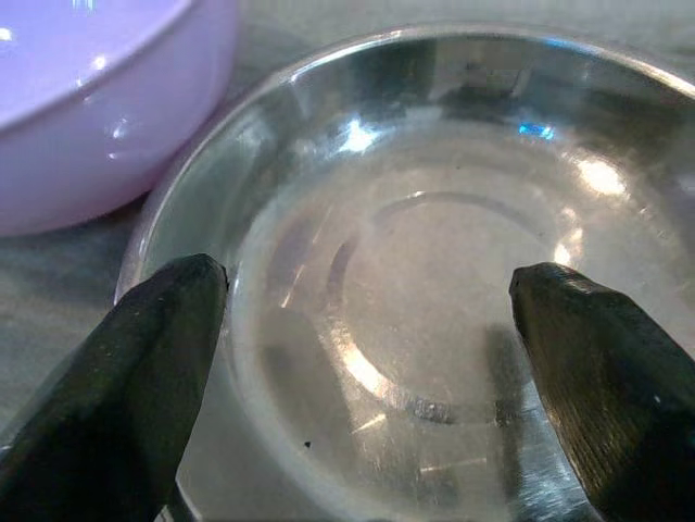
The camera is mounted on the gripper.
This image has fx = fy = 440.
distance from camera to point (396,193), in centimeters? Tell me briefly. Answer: Approximately 14.4 centimeters.
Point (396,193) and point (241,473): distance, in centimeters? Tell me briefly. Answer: Just about 9.2 centimeters.
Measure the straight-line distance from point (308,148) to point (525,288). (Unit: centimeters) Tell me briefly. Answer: About 8.1 centimeters.
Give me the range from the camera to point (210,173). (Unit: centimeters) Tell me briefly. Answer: The depth is 12.5 centimeters.
